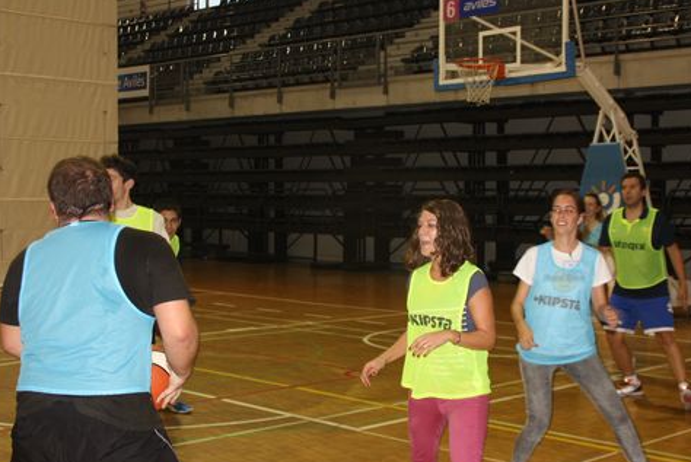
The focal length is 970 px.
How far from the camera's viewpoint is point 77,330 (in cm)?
294

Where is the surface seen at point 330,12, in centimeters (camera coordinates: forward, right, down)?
(2615, -40, -583)

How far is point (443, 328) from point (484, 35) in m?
11.9

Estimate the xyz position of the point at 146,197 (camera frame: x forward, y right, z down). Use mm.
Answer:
(28548, -5764, -967)

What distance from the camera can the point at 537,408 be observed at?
16.6 feet

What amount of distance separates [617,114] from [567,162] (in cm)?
544

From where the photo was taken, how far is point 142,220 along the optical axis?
630cm

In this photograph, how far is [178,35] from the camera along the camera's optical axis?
30.1 meters

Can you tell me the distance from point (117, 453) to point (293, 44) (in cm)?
2192

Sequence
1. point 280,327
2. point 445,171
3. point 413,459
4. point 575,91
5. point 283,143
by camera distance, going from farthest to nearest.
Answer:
1. point 283,143
2. point 445,171
3. point 575,91
4. point 280,327
5. point 413,459

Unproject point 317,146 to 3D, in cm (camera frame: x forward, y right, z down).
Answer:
(2352, -68, -203)

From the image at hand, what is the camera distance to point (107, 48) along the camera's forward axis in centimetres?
1962

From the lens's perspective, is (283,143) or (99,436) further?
(283,143)

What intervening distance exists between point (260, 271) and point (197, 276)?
1.73 m

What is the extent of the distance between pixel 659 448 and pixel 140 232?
4588 millimetres

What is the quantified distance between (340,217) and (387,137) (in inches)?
86.7

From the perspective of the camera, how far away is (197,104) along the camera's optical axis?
24199 mm

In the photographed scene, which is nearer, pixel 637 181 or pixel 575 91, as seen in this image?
pixel 637 181

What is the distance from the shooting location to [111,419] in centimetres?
290

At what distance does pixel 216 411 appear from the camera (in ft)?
24.7

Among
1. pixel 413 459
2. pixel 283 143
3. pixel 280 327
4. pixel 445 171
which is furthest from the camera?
pixel 283 143

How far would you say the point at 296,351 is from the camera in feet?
35.0

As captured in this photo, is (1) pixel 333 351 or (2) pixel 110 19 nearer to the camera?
(1) pixel 333 351
